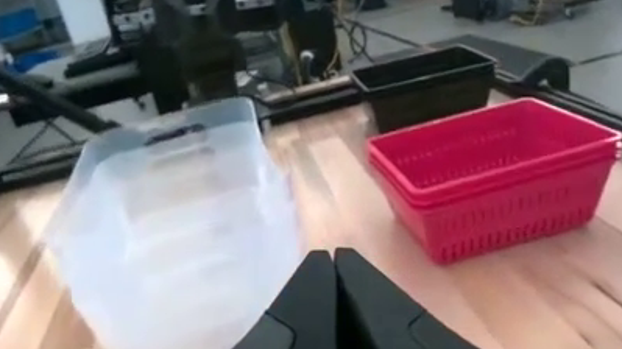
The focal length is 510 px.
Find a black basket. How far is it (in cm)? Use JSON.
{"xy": [424, 88], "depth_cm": 60.0}
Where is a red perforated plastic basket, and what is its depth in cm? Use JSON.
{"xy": [491, 173], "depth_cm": 32.9}
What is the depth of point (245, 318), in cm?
29.4
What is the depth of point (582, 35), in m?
3.668
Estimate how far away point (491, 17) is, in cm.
413.9
